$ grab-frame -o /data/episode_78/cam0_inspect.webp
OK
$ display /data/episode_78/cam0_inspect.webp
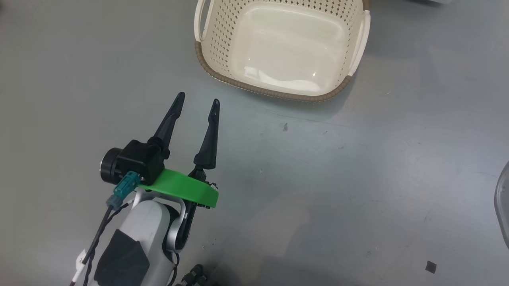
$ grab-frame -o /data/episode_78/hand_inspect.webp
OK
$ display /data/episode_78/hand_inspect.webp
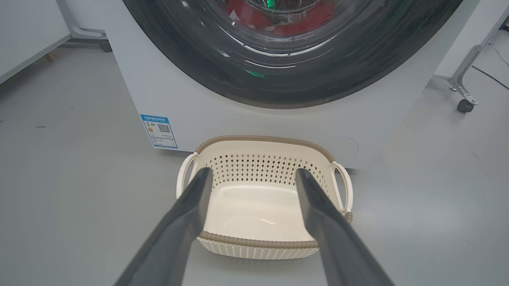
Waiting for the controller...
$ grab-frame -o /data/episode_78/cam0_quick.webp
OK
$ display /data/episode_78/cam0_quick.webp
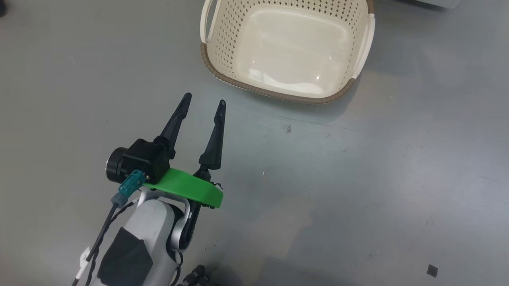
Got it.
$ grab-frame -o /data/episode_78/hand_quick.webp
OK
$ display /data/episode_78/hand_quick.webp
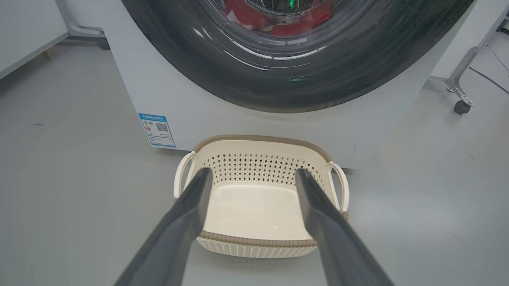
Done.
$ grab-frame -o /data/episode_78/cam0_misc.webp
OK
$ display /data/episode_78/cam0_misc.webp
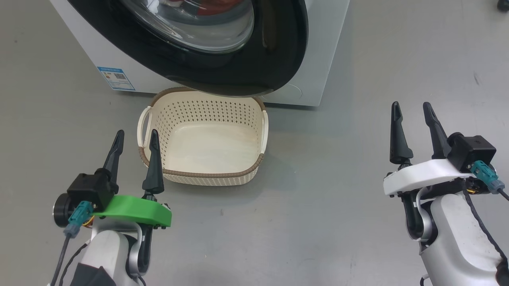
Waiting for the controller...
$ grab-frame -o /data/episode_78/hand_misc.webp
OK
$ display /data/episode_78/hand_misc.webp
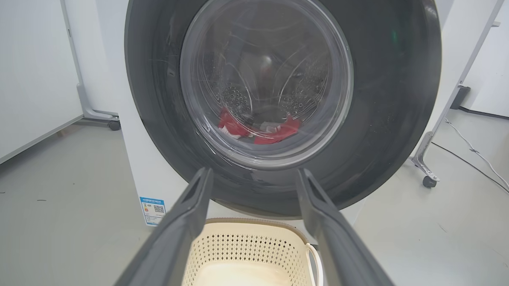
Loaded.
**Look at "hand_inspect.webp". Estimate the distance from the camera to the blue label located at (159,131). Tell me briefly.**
About 487 mm.

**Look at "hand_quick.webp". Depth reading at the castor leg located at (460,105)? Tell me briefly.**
Looks like 828 mm.

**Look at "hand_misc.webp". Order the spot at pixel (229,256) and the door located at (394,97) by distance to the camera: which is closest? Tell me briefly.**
That's the door located at (394,97).

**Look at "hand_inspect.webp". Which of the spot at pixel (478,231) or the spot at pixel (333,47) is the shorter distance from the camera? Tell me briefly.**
Closer: the spot at pixel (333,47)

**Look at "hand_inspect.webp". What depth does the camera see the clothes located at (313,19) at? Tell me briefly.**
354 mm or so.

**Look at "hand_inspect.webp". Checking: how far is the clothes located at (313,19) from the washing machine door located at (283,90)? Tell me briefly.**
Estimated: 130 mm.

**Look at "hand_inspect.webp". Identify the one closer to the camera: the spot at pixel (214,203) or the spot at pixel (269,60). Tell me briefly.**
Pretty sure it's the spot at pixel (269,60).

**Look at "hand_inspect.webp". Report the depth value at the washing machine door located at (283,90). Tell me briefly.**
That's 350 mm.

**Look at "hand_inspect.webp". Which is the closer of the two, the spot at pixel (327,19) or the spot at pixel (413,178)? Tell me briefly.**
The spot at pixel (327,19) is closest.

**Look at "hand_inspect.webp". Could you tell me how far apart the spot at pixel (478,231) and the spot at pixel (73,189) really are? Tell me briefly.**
About 963 mm.

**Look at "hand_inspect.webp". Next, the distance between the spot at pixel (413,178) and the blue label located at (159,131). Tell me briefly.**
Looks like 687 mm.

